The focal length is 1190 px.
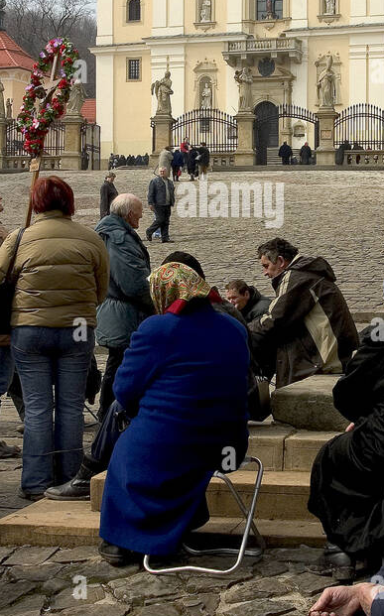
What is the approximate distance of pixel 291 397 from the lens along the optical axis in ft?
21.7

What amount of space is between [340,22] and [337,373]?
49.3 metres

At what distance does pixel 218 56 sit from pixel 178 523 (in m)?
52.5

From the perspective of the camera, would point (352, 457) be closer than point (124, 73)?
Yes

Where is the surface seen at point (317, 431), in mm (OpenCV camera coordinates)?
(688, 680, 6540)

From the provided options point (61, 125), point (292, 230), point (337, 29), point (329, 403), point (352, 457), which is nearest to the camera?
point (352, 457)

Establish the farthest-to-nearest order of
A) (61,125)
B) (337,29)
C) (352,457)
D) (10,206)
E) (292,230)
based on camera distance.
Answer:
(337,29) → (61,125) → (10,206) → (292,230) → (352,457)

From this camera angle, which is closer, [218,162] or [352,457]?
[352,457]

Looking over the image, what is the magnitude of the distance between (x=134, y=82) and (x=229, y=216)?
35284mm

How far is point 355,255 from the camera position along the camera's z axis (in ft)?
59.0

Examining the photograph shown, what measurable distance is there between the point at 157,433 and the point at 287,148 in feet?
118

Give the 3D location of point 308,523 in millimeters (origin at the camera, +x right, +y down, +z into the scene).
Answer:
(580, 1072, 5964)

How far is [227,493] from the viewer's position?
614 cm

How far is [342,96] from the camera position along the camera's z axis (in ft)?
177

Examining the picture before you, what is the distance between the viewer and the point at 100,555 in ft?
18.7

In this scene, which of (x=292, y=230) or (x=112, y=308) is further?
(x=292, y=230)

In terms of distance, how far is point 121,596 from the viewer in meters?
5.16

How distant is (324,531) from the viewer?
5.34 metres

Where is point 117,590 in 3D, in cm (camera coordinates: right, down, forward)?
(-32, 122, 523)

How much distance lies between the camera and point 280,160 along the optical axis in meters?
43.7

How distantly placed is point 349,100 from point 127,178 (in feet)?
74.5

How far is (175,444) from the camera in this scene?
5.32 metres

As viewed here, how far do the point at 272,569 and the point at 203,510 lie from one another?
0.41 metres
